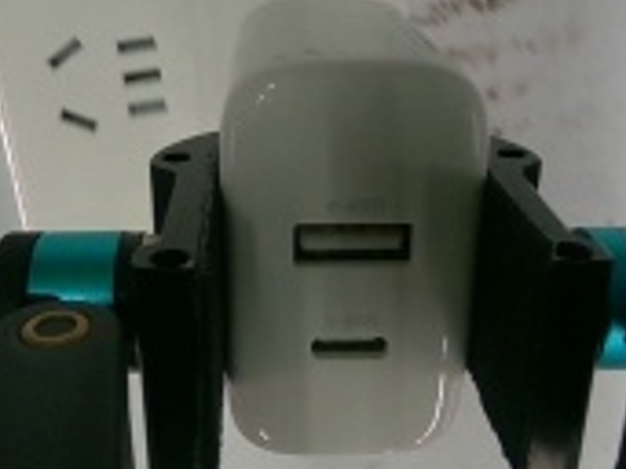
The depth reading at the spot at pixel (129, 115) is 16.0 centimetres.
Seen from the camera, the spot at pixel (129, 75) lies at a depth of 15.7 centimetres.
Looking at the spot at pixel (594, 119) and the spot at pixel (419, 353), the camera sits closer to the spot at pixel (419, 353).
